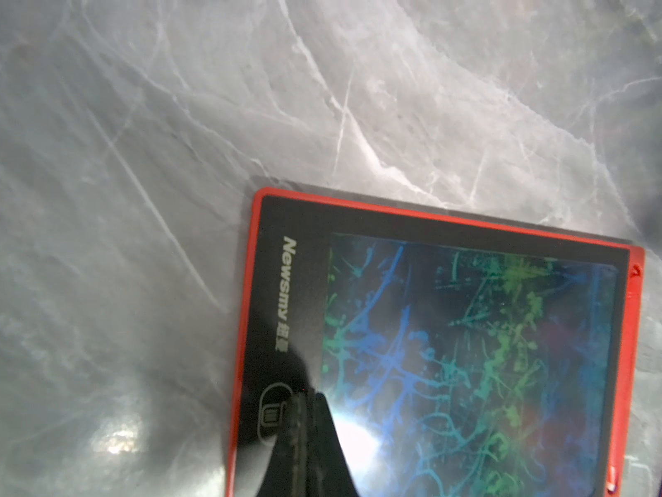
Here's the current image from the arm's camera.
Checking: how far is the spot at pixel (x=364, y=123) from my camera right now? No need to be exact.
4 inches
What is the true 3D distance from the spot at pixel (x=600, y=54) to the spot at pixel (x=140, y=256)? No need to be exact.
9 inches
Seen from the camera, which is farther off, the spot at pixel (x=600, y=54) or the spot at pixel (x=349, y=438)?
The spot at pixel (x=600, y=54)
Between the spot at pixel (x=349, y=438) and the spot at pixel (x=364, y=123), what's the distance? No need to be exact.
4 inches
